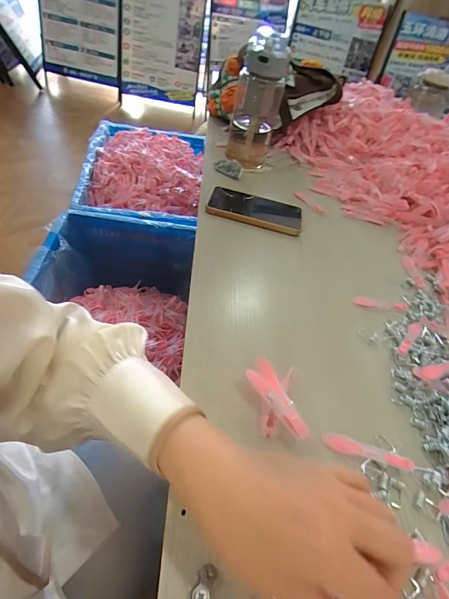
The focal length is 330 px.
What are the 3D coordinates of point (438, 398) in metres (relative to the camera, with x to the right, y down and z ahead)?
(0.228, 0.105, 0.354)

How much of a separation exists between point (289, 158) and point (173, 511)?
26.76 inches

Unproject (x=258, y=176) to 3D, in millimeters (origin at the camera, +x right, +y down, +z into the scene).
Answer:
(65, -233, 629)

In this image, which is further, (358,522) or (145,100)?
(145,100)

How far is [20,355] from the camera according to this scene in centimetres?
26.2

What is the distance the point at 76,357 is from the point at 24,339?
0.04 meters

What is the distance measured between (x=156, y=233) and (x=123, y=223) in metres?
0.10

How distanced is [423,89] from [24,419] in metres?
1.35

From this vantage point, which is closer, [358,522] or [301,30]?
[358,522]

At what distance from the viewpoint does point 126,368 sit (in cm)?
27.4

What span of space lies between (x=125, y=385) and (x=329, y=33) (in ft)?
8.84

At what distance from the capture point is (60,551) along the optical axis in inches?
14.12

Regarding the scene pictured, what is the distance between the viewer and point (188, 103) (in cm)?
241.4

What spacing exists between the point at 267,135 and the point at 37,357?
0.54 metres

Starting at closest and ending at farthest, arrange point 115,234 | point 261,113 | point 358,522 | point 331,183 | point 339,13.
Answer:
1. point 358,522
2. point 261,113
3. point 331,183
4. point 115,234
5. point 339,13

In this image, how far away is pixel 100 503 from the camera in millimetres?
401

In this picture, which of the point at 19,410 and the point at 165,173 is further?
the point at 165,173

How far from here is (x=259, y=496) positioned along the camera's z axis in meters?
0.20

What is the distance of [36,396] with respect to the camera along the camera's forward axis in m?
0.28

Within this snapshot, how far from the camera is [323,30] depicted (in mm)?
2156

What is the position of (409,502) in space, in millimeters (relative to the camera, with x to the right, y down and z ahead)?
(162, 178, 291)

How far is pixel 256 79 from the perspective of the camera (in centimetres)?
55.1

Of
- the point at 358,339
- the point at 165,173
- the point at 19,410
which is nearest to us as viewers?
the point at 19,410
